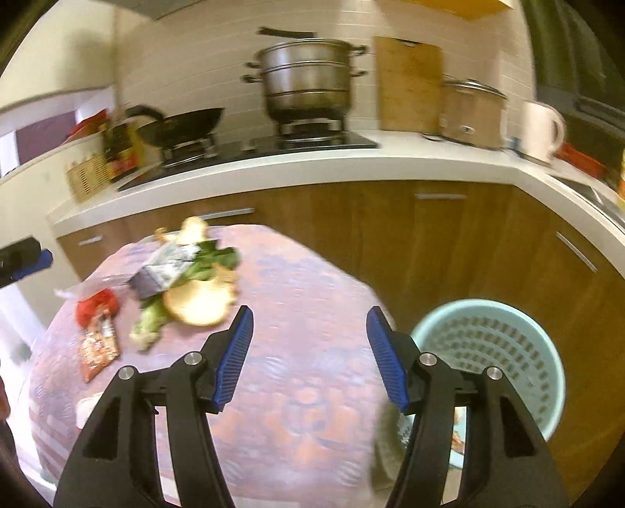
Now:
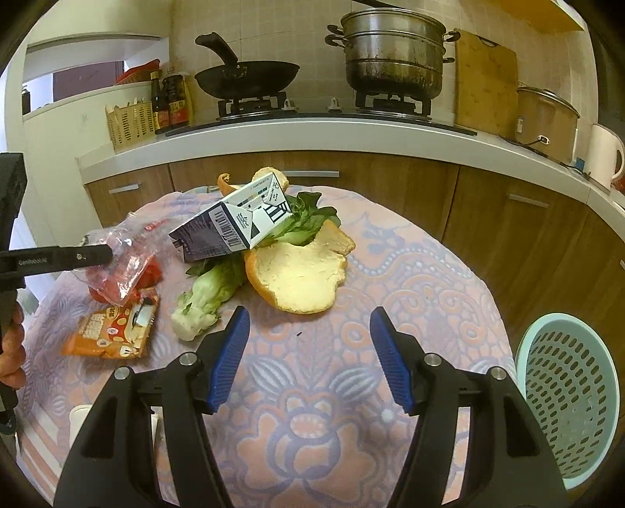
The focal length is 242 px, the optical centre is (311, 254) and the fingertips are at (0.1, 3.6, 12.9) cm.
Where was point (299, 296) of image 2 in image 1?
[200, 315]
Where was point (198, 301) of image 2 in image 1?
[145, 325]
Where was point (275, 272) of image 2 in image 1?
[186, 300]
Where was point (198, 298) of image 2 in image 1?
[145, 323]
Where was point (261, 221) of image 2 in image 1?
[170, 272]
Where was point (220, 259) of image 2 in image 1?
[156, 296]
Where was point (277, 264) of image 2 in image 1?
[189, 295]
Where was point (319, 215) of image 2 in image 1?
[220, 255]
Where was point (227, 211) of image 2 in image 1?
[148, 271]
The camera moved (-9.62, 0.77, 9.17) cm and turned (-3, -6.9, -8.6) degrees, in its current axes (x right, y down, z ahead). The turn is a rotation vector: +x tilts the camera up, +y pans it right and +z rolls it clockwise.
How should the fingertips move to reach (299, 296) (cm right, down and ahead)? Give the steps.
Match in image 1: (200, 315)
Lens distortion: too large to triangulate
Depth by eye ≈ 18.8 cm
Right of the camera = (x - centre x) · depth / focal length = (299 - 311) · 18.8 / 242 = -0.9 cm
Down from the camera = (y - centre y) · depth / focal length = (296 - 254) · 18.8 / 242 = 3.3 cm
From the fingertips = (right, down, depth) - fingertips = (-0.9, 3.3, 18.8) - (0.1, 3.6, 12.9) = (-1.0, -0.3, 5.9) cm
Between the fingers? no
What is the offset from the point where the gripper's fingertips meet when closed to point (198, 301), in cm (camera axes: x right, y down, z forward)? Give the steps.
Match in image 1: (145, 325)
Lens distortion: too large to triangulate
Depth by eye ≈ 16.8 cm
Right of the camera ≈ -8.6 cm
Down from the camera ≈ 3.6 cm
From the fingertips = (right, down, depth) - fingertips = (-8.6, 3.6, 16.8) - (0.1, 3.6, 12.9) = (-8.7, 0.0, 3.9) cm
Between the fingers? no
